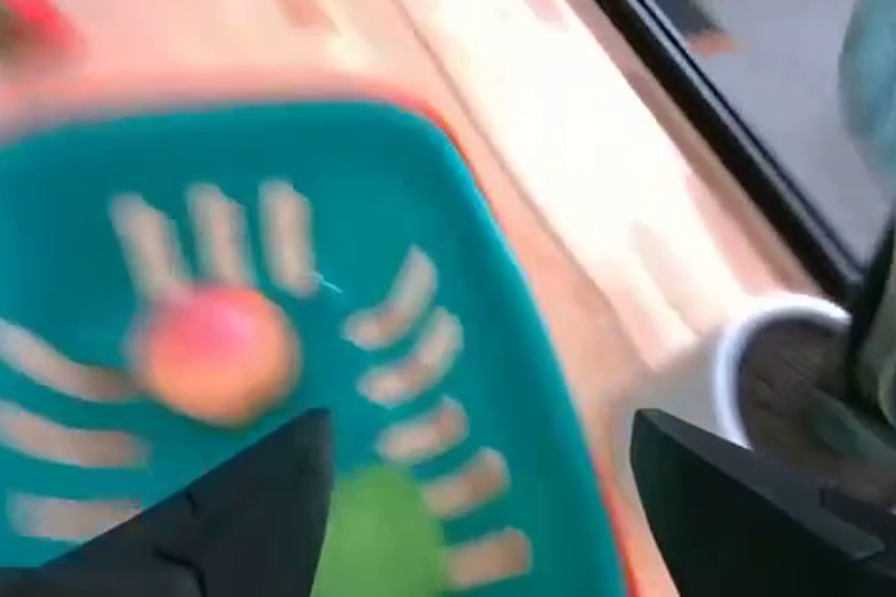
Operator check: the white pot at [766, 378] left or right of TCP?
right
How far forward is the white pot at [766, 378], measured from the fingertips along where the gripper points? No need to be exact.
approx. 4 inches
